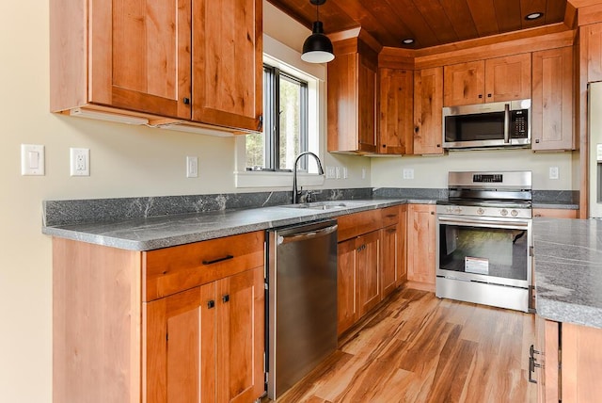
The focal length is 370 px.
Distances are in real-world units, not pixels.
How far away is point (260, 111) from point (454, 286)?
2.43 metres

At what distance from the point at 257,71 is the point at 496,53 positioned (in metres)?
2.62

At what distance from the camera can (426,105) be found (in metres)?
3.80

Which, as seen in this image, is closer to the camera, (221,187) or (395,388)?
(395,388)

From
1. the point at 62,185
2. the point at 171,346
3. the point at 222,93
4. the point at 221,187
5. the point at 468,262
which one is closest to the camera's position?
the point at 171,346

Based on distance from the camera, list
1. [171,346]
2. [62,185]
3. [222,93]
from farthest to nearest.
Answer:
[222,93], [62,185], [171,346]

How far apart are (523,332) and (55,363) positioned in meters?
2.86

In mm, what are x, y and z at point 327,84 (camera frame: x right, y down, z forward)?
(250, -1091, 3404)

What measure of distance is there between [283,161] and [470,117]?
1.94 m

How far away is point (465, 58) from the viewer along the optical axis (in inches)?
142

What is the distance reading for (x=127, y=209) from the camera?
1.76 m

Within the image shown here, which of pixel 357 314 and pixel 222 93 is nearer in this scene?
pixel 222 93

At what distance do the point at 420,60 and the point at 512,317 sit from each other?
259 cm

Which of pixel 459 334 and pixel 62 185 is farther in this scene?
pixel 459 334

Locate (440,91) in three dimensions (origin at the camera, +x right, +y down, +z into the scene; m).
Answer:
(1.42, -1.12, 3.72)

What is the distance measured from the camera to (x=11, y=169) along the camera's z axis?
54.4 inches

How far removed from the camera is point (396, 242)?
3.43m

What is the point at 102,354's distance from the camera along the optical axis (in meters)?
1.29

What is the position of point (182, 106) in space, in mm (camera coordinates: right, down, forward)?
(-523, -419, 1618)

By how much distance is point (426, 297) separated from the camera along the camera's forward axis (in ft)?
11.3

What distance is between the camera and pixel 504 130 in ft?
11.1

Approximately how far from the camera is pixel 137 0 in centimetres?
143

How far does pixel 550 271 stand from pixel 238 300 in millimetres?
1165
